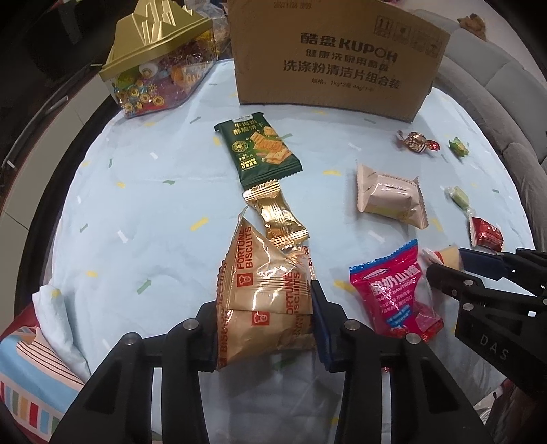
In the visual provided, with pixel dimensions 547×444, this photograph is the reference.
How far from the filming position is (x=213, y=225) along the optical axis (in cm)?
15.1

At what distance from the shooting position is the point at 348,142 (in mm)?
187

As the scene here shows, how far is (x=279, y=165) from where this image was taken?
166 millimetres

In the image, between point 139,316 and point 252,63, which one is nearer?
point 139,316

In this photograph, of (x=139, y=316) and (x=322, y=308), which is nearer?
(x=322, y=308)

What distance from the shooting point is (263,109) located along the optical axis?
0.21 metres

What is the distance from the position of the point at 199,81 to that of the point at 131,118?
11.8 cm

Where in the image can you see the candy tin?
[154,44]

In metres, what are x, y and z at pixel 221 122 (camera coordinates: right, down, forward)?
(-0.054, -0.120, 0.203)

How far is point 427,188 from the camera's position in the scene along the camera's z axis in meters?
0.16

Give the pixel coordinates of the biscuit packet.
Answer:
[263, 294]

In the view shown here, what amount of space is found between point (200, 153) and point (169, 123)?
86 mm

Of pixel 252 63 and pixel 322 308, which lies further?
pixel 252 63

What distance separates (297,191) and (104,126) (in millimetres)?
325

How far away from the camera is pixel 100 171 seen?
0.605ft

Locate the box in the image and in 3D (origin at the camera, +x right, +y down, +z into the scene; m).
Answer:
[335,58], at (0.065, -0.174, 0.150)

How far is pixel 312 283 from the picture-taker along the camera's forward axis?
107 millimetres

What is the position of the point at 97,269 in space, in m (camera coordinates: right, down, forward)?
(-0.153, 0.033, 0.136)

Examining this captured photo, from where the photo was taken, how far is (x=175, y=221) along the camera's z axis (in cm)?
15.4

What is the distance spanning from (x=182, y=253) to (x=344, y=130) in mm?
195
